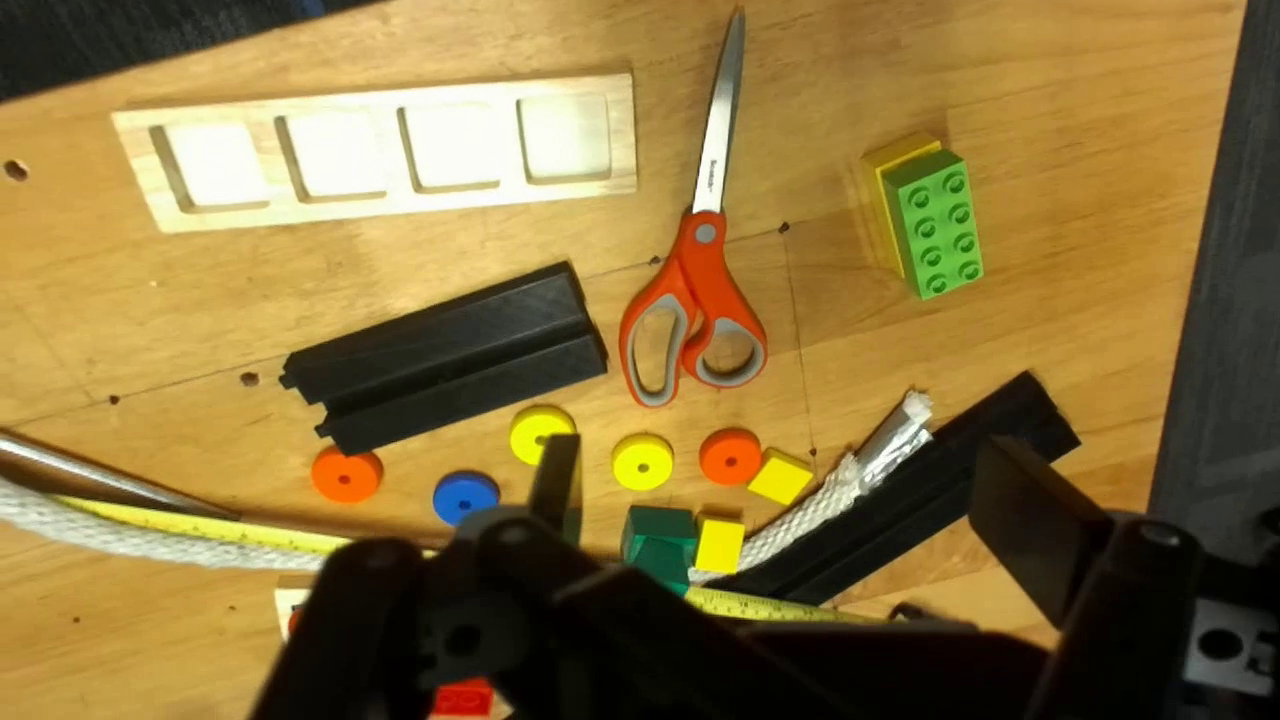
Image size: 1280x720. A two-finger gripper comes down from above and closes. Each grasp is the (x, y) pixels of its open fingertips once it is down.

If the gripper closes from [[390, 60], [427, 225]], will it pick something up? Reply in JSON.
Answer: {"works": true}

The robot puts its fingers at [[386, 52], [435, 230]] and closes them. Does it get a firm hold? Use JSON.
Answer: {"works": true}

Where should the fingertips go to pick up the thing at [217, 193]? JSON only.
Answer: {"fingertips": [[375, 57], [415, 228]]}

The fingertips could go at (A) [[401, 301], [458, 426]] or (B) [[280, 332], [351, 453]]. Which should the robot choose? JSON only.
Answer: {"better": "A", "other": "finger_hits_object"}

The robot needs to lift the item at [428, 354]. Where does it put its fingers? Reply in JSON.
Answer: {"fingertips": [[395, 295], [463, 430]]}

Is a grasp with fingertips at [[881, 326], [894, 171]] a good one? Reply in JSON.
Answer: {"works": false, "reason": "finger_hits_object"}

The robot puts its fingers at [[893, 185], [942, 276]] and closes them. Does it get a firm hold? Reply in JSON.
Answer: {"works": false, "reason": "finger_hits_object"}

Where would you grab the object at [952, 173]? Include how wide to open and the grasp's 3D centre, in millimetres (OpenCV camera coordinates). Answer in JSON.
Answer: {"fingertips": [[902, 289], [924, 123]], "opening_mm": 87, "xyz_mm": [135, -77, 367]}

